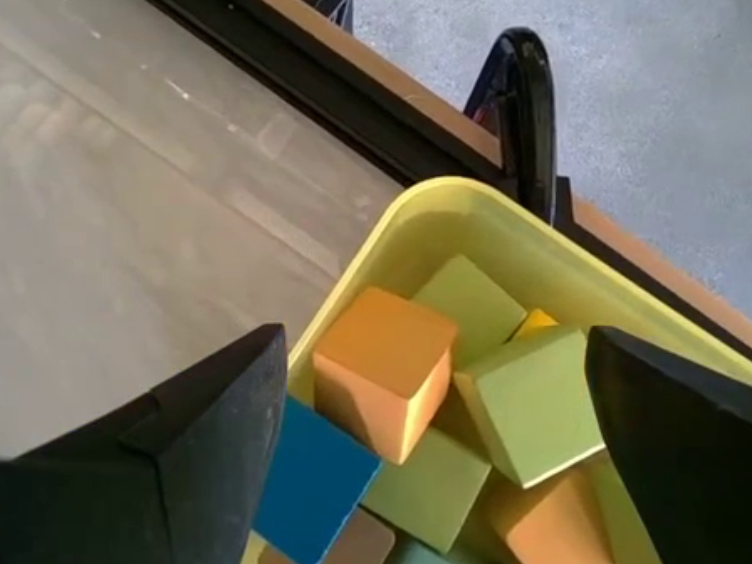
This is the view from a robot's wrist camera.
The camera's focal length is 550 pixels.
- What is the Euclidean distance from the gripper fingertips to the orange block @ (546, 519)?
- 7.6 cm.
- How far are the fingers' ends from the green block @ (423, 490)?
- 6.2 cm.
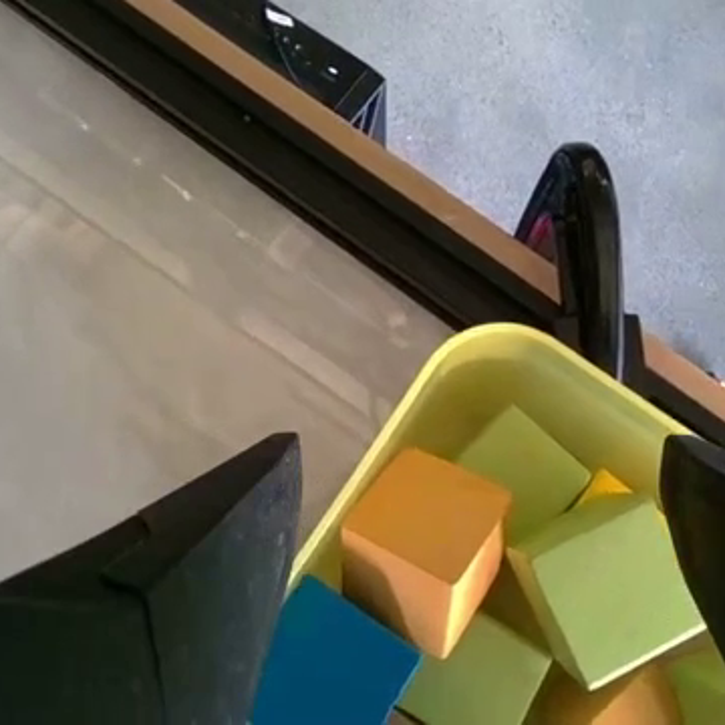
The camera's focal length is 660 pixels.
- What is the Euclidean distance from the gripper fingertips to the yellow plastic tray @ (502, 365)?
- 5.2 cm.
- How far are the fingers' ends from the green block @ (476, 687)?
- 7.3 cm.
